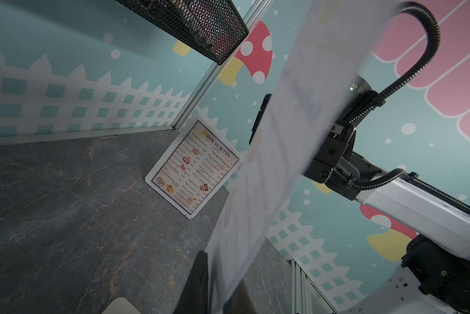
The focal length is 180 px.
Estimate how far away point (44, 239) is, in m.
0.277
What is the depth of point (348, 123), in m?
0.197
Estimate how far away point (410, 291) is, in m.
0.319
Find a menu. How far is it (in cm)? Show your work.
Location: (202, 159)
Edges: (169, 196), (218, 140)
Apparent size = √((218 - 169)² + (196 - 140)²) = 74 px
Actual size ≈ 19.3 cm
Distance = focal length × actual size / apparent size = 180 × 19.3 / 74 = 46.9 cm
